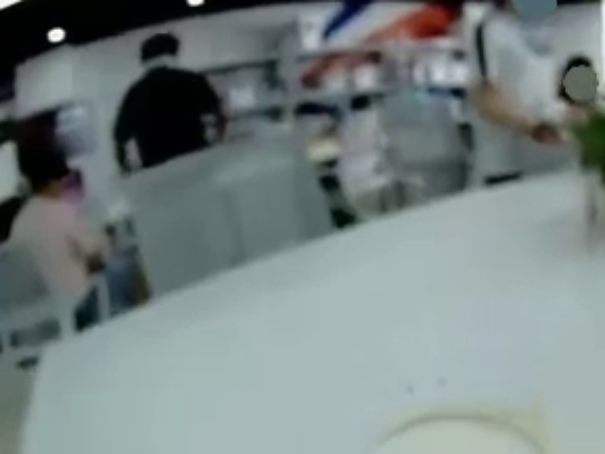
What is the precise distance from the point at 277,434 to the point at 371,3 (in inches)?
222.70

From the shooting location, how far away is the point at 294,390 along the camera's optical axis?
1.551ft

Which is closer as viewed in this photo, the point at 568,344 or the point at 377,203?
the point at 568,344

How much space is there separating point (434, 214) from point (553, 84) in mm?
771

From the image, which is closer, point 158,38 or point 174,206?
point 174,206

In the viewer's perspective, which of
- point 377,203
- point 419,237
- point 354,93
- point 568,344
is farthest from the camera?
point 354,93

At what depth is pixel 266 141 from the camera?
40.85 inches

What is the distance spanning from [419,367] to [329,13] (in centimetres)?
532.2

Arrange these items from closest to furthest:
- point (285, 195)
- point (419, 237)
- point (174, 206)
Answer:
point (419, 237) < point (174, 206) < point (285, 195)

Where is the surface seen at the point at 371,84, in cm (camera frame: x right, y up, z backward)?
(73.9, 174.0, -522.8)

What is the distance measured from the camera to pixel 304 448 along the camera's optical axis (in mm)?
376

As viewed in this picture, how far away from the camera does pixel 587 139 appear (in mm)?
647

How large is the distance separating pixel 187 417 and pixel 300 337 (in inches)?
7.48

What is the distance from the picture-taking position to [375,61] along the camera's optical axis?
5.216 metres

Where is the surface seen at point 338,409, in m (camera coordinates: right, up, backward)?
(0.030, -0.180, -0.420)

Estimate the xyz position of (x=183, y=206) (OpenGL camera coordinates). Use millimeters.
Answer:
(-265, 53, -961)

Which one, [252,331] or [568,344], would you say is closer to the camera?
[568,344]

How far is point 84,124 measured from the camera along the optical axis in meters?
2.609

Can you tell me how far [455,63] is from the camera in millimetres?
5294

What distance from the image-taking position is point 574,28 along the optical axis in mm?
4618

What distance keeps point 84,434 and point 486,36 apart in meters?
1.506

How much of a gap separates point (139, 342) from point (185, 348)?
0.124m

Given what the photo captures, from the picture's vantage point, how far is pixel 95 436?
1.552 ft
